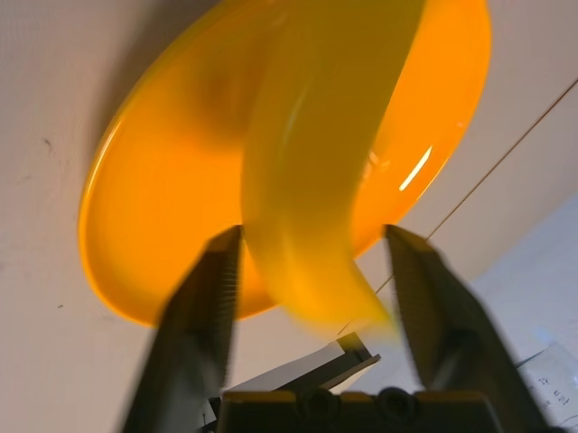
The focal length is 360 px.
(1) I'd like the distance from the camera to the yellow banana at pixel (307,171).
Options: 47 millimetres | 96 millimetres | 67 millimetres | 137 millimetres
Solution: 96 millimetres
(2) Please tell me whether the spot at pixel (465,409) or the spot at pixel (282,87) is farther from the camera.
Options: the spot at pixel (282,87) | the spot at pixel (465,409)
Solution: the spot at pixel (282,87)
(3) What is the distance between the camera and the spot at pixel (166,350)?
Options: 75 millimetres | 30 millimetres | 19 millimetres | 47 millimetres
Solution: 75 millimetres
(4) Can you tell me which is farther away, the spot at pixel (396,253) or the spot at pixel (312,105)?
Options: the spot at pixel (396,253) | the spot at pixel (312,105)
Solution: the spot at pixel (396,253)
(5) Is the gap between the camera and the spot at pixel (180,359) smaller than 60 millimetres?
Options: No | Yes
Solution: No
